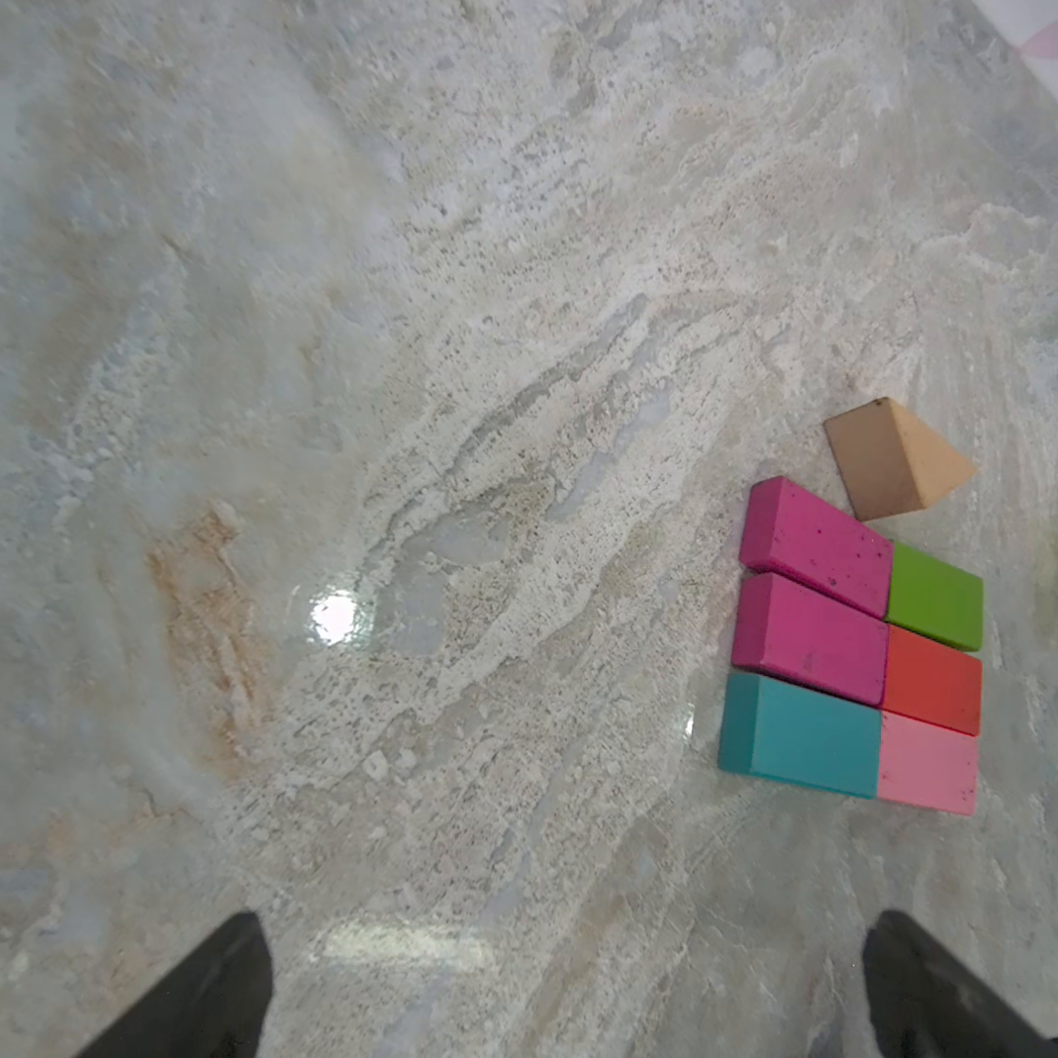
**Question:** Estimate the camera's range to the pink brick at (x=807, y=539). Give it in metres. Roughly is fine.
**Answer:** 0.23

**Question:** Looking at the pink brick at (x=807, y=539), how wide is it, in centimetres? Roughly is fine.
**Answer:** 3

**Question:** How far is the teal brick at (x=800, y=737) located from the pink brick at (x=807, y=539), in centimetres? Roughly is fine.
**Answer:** 6

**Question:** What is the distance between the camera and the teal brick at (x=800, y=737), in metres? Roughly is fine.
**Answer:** 0.22

